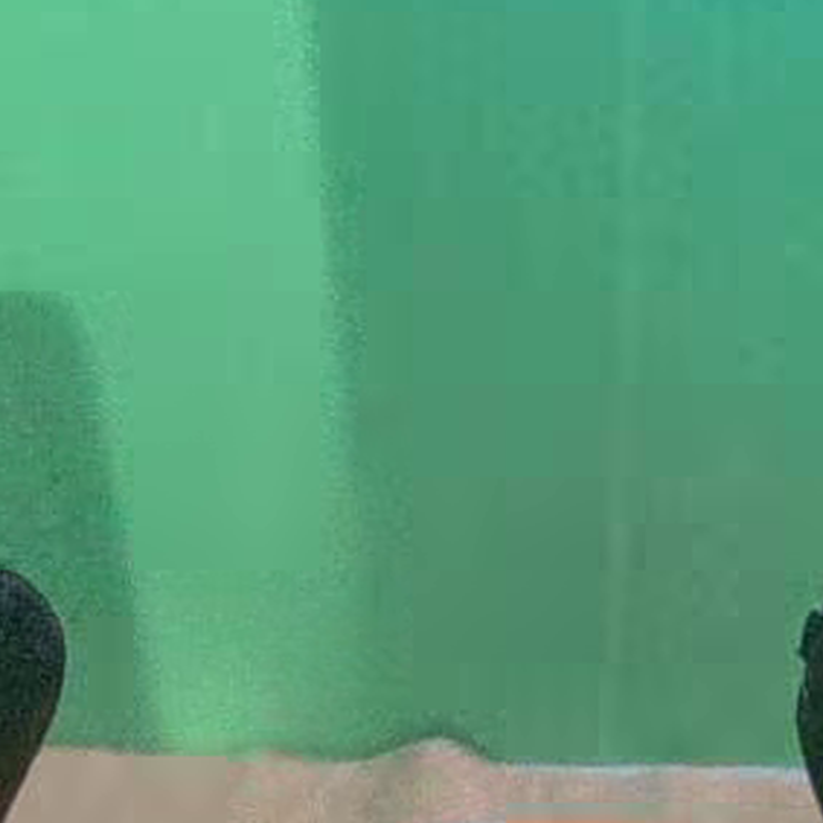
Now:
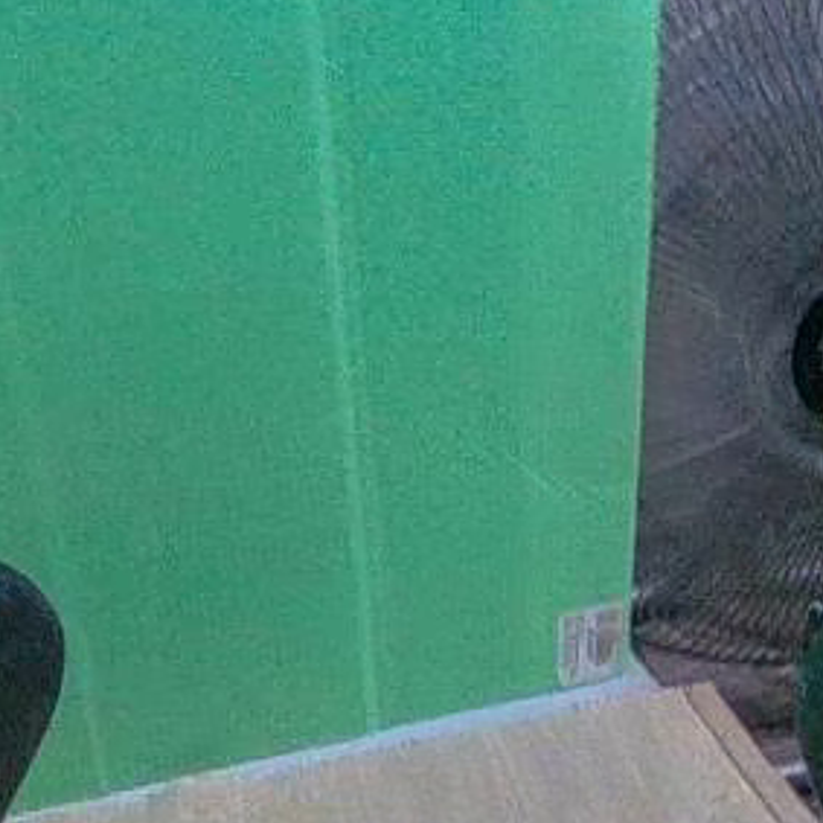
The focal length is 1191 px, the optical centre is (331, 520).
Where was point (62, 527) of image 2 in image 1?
[628, 519]
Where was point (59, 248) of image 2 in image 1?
[679, 289]
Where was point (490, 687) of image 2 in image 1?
out of view
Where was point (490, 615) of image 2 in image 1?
out of view
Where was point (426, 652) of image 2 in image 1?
out of view
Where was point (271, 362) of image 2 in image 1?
out of view
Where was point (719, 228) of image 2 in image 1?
out of view
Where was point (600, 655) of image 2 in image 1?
out of view
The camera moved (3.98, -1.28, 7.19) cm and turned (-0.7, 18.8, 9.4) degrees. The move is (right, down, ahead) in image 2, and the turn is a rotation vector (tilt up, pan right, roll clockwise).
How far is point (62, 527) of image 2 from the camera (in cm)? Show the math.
Match in image 1: (628, 519)
Lens distortion: small
With the camera's turn undone = (628, 519) rotated by (0.7, -18.8, -9.4) degrees = (228, 489)
Parallax in x = 228 - 62 = 166 px
Pixels from centre = 228 - 331 = -103 px
Depth = (focal length * move right - pixels from centre * move ahead) / parallax = (1191 * 3.98 - (-103) * 7.19) / 166 = (4740.18 - (-740.57)) / 166 = 5480.75 / 166 = 33.0 cm
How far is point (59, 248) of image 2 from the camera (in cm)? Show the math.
Match in image 1: (679, 289)
Lens distortion: small
With the camera's turn undone = (679, 289) rotated by (0.7, -18.8, -9.4) degrees = (239, 261)
Parallax in x = 239 - 59 = 180 px
Pixels from centre = 239 - 331 = -92 px
Depth = (focal length * move right - pixels from centre * move ahead) / parallax = (1191 * 3.98 - (-92) * 7.19) / 180 = (4740.18 - (-661.48)) / 180 = 5401.66 / 180 = 30.0 cm
